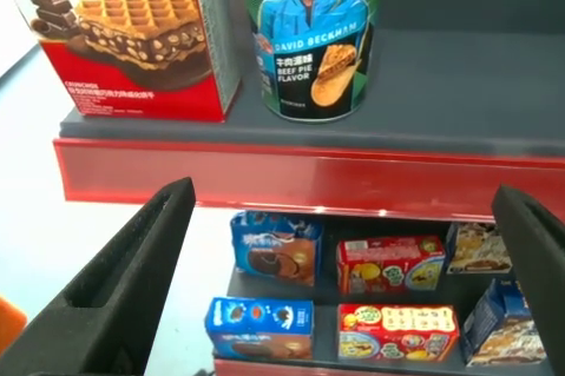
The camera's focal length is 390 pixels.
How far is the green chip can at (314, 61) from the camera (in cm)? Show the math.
True span: about 6.0 cm
Edge pixels: (257, 61), (367, 61)
Apparent span = 367 - 257 = 110 px
Distance = focal length * true span / apparent span = 390 * 6.0 / 110 = 21.3 cm
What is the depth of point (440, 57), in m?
0.27
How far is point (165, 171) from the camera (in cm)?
22.8
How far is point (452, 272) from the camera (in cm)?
58.9
